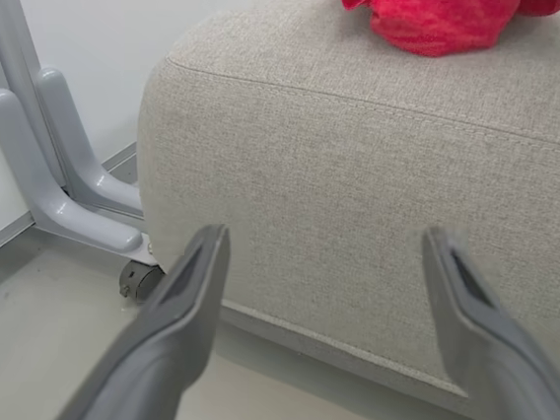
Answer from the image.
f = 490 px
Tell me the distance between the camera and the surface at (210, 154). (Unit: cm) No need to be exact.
36 cm.
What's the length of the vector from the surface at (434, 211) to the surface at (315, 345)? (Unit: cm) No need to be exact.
18 cm.
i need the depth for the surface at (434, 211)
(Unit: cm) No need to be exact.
29 cm.
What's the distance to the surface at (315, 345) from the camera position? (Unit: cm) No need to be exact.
42 cm.
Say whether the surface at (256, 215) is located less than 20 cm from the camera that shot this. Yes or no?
No.
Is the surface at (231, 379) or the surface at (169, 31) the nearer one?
The surface at (231, 379).
